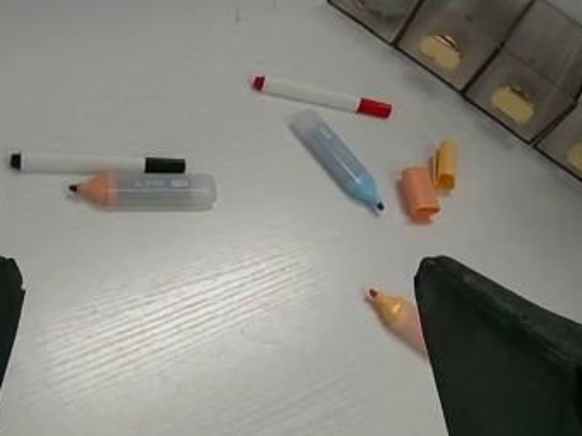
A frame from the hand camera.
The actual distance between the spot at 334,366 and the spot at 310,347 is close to 2.0 cm.
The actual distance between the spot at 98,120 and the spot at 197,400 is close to 21.7 cm.
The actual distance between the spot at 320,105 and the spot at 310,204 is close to 10.3 cm.
